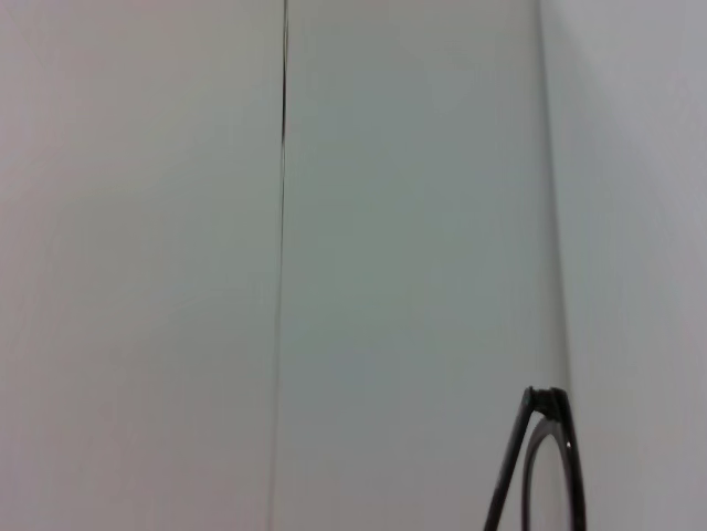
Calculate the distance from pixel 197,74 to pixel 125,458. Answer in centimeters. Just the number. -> 36.6
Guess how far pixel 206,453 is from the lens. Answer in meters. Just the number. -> 0.596
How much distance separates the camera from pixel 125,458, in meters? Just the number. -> 0.577
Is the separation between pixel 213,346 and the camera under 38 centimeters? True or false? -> False.
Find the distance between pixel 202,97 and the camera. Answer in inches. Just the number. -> 26.0
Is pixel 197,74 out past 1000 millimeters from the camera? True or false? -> False.
